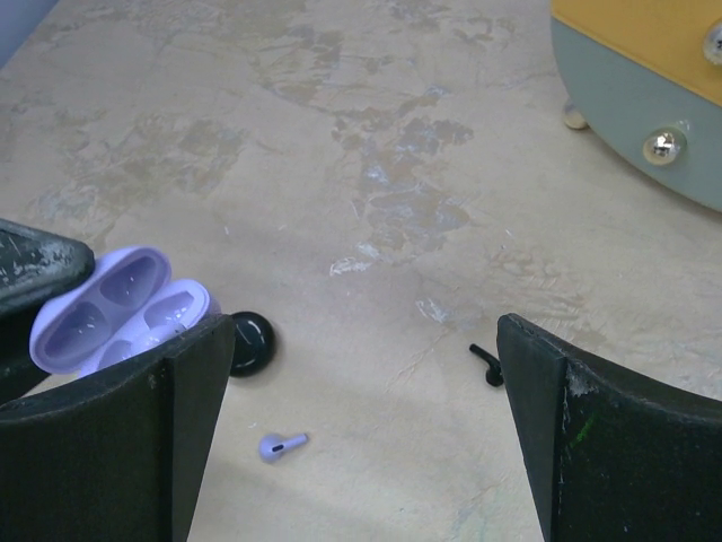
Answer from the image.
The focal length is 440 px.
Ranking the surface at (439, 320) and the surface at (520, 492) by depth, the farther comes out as the surface at (439, 320).
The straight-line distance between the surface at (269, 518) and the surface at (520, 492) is 160 millimetres.
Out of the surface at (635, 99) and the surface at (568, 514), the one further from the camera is the surface at (635, 99).
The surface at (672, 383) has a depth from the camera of 273 millimetres.
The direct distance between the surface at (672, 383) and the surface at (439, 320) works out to 150 millimetres.
